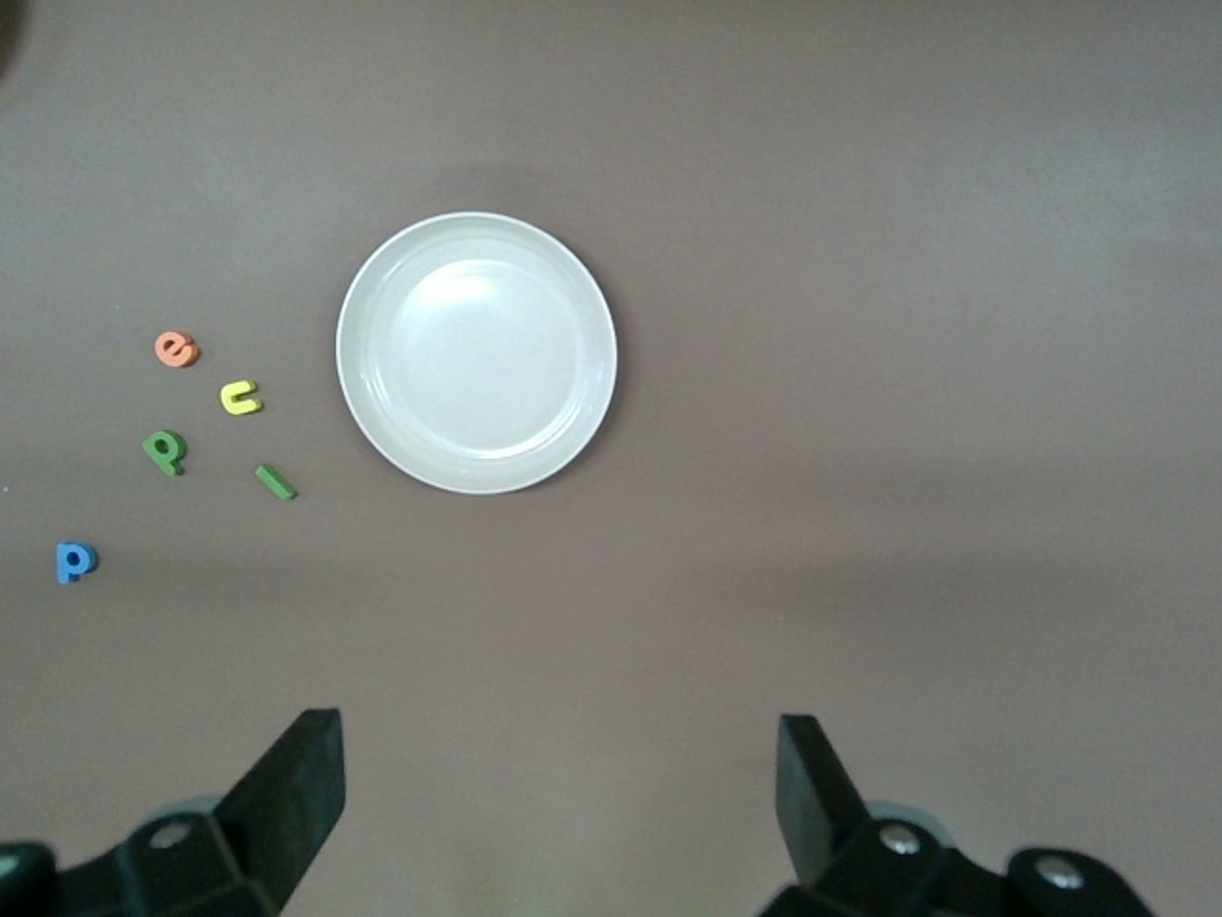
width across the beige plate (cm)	20.1
